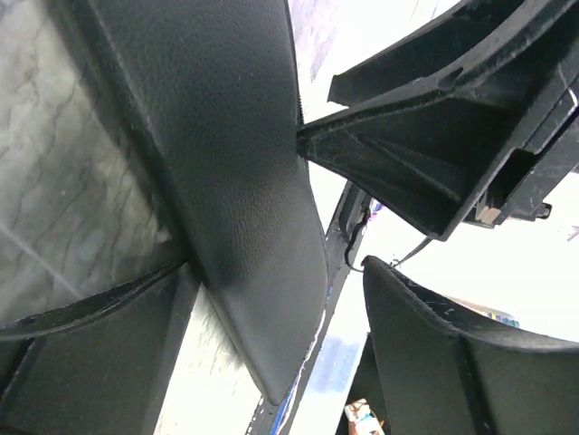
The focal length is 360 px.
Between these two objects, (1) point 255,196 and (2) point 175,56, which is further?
(1) point 255,196

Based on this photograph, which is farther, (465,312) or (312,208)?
(312,208)

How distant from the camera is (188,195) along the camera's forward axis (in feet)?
0.40

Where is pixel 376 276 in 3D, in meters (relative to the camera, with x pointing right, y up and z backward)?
(0.029, -0.019, -0.116)

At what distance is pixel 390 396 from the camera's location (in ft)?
0.31

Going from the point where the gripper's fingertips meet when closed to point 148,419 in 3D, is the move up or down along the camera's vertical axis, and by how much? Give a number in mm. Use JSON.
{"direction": "down", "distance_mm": 39}

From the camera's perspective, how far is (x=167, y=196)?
118 mm

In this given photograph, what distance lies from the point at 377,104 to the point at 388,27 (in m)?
0.23

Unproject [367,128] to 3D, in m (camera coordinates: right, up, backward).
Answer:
(0.033, 0.037, -0.145)

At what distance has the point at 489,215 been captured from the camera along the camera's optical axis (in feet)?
0.46

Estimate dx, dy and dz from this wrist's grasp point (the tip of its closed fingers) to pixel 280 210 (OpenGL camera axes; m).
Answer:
(0.002, 0.022, -0.023)

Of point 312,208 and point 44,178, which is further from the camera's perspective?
point 312,208

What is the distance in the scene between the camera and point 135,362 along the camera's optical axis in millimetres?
90

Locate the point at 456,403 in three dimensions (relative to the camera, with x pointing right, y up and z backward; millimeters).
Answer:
(30, -32, -62)

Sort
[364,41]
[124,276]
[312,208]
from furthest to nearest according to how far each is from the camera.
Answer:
1. [364,41]
2. [312,208]
3. [124,276]

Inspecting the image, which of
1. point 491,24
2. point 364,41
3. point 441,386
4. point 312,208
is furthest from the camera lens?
point 364,41

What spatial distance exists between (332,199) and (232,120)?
0.18 m

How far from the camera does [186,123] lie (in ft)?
0.37

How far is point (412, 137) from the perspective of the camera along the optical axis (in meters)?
0.14

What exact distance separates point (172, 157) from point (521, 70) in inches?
4.18

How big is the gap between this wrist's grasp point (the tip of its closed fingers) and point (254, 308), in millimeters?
38

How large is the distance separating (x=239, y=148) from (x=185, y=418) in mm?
141

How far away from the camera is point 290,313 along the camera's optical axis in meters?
0.21

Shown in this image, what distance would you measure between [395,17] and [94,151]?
0.32 m

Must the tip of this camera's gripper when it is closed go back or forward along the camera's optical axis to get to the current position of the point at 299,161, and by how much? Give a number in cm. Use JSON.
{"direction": "forward", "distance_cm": 2.7}

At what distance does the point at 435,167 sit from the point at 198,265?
0.10 m

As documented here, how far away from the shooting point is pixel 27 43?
0.254 feet
